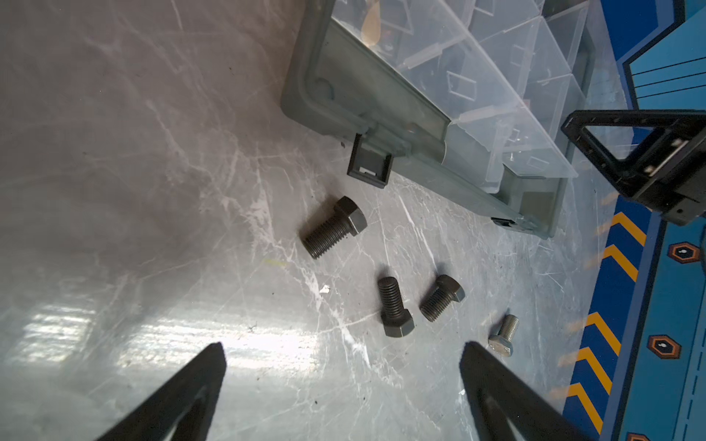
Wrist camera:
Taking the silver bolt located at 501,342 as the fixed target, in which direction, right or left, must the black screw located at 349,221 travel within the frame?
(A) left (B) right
B
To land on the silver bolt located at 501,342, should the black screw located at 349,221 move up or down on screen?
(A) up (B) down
B
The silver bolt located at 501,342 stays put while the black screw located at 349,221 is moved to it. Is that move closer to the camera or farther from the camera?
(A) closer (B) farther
B
